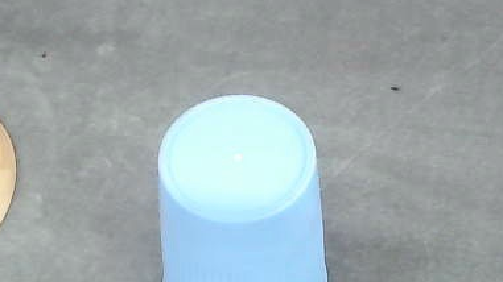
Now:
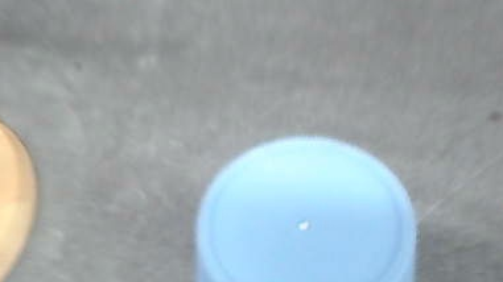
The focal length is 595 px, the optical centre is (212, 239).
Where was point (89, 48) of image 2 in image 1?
[53, 38]
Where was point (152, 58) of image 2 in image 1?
[109, 47]
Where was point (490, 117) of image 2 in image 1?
[392, 89]
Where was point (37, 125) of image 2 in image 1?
[11, 106]
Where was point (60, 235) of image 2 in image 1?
[39, 197]
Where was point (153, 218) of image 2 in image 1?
[119, 179]
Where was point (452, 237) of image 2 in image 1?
[362, 184]
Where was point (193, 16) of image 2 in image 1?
[143, 9]
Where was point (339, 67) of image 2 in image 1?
[270, 51]
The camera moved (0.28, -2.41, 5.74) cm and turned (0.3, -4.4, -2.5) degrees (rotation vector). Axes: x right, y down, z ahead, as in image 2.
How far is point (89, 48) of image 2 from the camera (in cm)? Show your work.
Same point in image 1: (53, 38)
Lens distortion: small
With the camera's turn undone = (53, 38) rotated by (-0.3, 4.4, 2.5) degrees = (110, 39)
Shift in x = 110 - 89 = 21 px
Pixels from centre = 110 - 212 = -102 px
Depth = (focal length * move right - pixels from centre * move ahead) / shift = (595 * 0.28 - (-102) * 5.74) / 21 = (166.6 - (-585.48)) / 21 = 752.08 / 21 = 35.8 cm
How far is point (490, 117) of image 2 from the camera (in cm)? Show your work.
Same point in image 1: (392, 89)
Lens distortion: small
With the camera's turn undone = (392, 89) rotated by (-0.3, 4.4, 2.5) degrees = (449, 97)
Shift in x = 449 - 490 = -41 px
Pixels from centre = 449 - 212 = 237 px
Depth = (focal length * move right - pixels from centre * move ahead) / shift = (595 * 0.28 - 237 * 5.74) / (-41) = (166.6 - 1360.38) / (-41) = -1193.78 / (-41) = 29.1 cm
